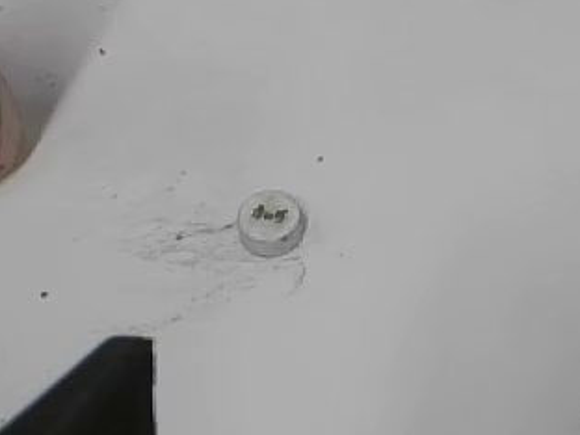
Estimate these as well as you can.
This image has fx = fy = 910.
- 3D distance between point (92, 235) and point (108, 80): 9.7 centimetres
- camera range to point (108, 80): 48.4 centimetres
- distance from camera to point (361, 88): 46.5 centimetres
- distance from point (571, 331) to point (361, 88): 16.7 centimetres
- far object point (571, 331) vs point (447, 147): Point (447, 147)
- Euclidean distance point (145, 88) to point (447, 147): 15.8 centimetres
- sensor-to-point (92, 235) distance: 42.7 centimetres
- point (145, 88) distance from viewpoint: 47.8 centimetres
